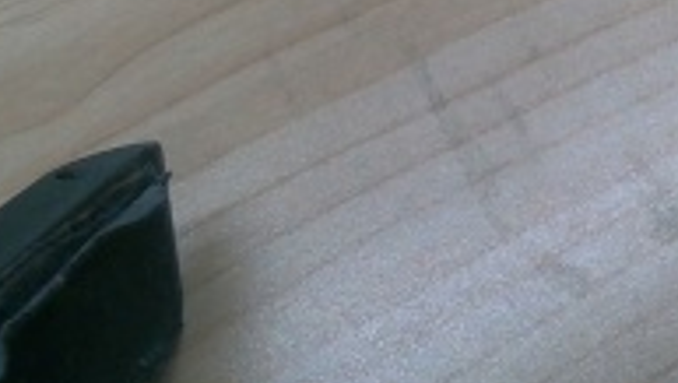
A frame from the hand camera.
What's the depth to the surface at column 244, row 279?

4.1in.

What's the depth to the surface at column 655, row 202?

3.9in.

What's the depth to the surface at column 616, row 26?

4.3in.

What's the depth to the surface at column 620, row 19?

4.3in.

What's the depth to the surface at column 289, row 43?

4.6in.

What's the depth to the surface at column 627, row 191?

3.9in.

